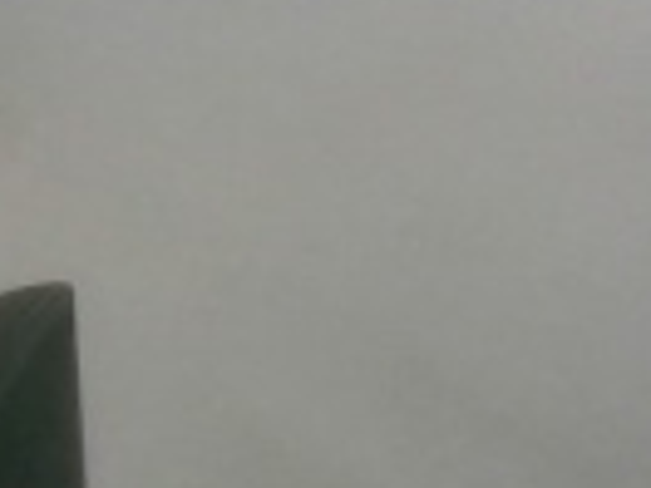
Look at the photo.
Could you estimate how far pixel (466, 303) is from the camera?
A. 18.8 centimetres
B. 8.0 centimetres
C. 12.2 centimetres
A
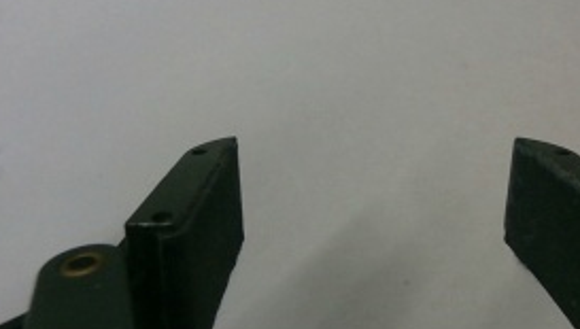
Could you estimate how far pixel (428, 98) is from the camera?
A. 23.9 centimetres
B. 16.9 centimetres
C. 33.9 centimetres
B
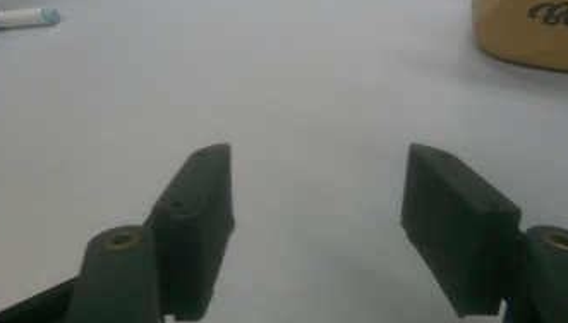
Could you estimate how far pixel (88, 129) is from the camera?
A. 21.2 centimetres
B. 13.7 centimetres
A
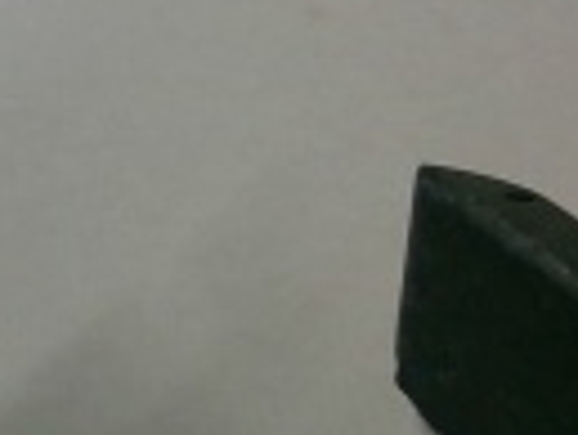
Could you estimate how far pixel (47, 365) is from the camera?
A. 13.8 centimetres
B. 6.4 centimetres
A
